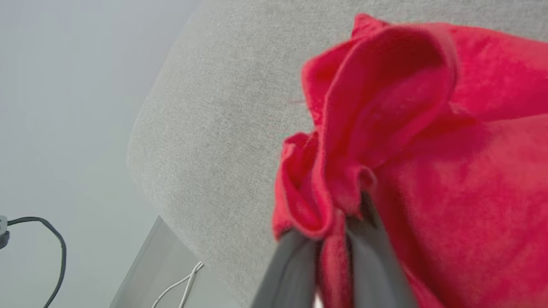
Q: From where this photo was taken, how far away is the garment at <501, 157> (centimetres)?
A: Estimated at 11.5 centimetres.
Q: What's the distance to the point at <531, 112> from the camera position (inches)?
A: Around 4.7 inches.
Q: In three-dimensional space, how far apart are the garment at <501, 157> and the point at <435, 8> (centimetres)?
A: roughly 11.7 centimetres
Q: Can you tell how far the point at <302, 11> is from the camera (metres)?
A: Close to 0.293 metres.
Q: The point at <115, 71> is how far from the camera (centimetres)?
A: The depth is 72.5 centimetres.
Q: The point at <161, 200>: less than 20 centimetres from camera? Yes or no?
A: No.
